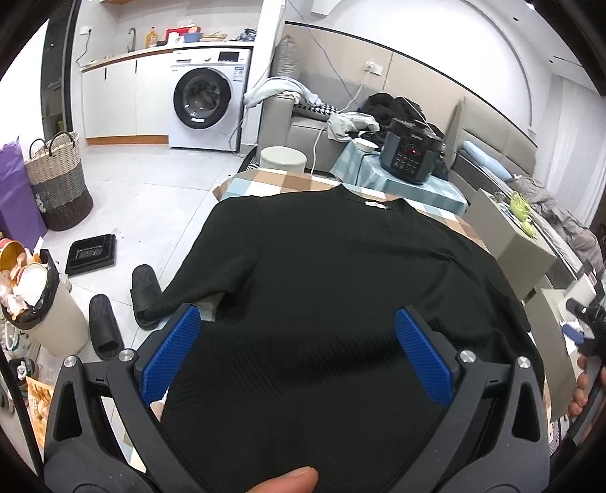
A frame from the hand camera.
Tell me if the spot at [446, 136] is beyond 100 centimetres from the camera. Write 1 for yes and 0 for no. 1
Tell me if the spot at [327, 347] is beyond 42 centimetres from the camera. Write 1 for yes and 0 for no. 0
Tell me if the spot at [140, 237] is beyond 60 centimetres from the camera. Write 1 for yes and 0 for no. 1
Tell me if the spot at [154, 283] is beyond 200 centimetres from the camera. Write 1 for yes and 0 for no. 0
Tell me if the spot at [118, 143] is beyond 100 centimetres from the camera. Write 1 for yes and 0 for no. 1
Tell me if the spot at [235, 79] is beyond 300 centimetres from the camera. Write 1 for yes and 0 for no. 0
